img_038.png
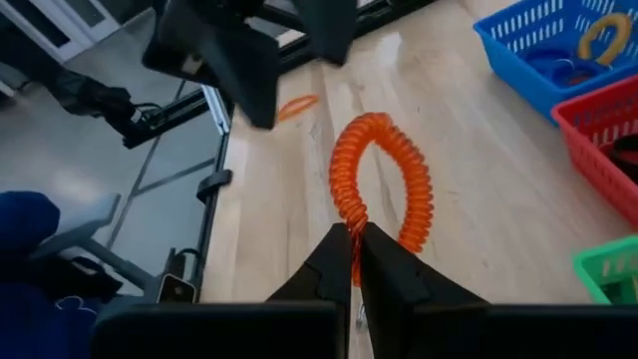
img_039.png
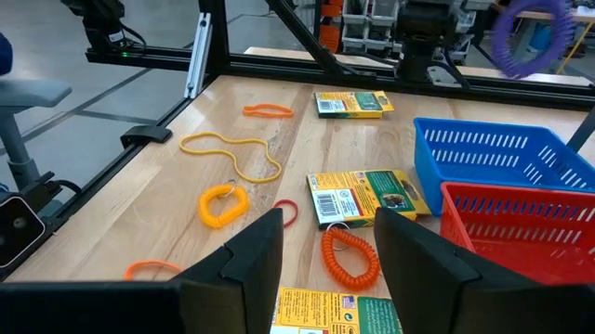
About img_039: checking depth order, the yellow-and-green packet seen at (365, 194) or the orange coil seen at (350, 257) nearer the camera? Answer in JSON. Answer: {"answer": "orange coil"}
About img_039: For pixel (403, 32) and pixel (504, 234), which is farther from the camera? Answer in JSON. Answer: {"answer": "pixel (403, 32)"}
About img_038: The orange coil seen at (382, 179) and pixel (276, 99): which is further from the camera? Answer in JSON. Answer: {"answer": "orange coil seen at (382, 179)"}
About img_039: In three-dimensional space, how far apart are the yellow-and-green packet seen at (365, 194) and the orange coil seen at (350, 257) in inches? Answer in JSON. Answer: {"answer_in": 2.9}
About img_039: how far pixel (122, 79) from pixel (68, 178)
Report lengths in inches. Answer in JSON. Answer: {"answer_in": 53.2}
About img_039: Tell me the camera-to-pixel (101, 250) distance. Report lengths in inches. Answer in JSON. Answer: {"answer_in": 10.1}
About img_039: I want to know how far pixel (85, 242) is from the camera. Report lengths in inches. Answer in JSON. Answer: {"answer_in": 10.3}
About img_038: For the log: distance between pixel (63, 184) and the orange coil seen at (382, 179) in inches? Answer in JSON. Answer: {"answer_in": 144.0}
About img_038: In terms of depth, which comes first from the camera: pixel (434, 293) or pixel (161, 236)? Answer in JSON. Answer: {"answer": "pixel (434, 293)"}
